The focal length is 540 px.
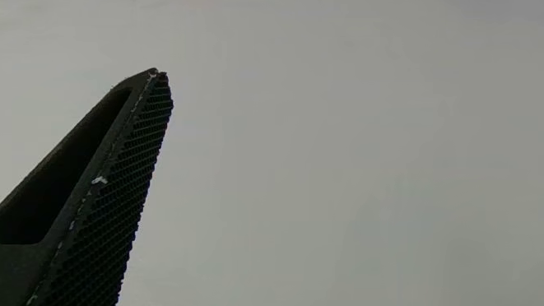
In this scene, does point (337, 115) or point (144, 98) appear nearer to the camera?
point (144, 98)

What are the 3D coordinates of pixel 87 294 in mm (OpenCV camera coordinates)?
(-28, 22, 89)

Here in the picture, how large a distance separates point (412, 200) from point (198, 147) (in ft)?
0.410

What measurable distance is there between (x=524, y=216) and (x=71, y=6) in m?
0.383

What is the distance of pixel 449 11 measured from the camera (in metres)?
0.404

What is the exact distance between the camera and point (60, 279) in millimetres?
80

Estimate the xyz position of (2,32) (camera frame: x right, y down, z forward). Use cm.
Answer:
(-20.7, -9.4, 43.0)

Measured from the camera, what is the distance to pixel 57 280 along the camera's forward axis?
80 millimetres

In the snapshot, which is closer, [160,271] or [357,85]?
[160,271]

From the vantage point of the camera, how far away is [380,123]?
12.54 inches

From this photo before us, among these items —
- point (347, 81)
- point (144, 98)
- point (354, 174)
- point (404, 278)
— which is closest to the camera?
point (144, 98)

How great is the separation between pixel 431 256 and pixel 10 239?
0.659 ft

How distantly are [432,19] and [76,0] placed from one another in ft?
0.972

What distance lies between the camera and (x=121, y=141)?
0.104m

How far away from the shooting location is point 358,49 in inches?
14.85

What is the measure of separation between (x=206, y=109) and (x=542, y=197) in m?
0.201

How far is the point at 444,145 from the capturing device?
0.988ft

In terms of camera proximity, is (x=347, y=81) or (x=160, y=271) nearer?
(x=160, y=271)

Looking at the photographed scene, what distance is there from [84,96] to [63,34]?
0.291ft

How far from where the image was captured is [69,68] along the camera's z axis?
0.387 meters

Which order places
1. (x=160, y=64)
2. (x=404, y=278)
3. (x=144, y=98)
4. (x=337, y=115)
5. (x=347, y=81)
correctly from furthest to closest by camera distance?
1. (x=160, y=64)
2. (x=347, y=81)
3. (x=337, y=115)
4. (x=404, y=278)
5. (x=144, y=98)

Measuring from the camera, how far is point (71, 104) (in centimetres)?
35.7

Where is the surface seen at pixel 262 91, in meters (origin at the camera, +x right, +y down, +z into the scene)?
(-0.006, -0.040, 0.351)
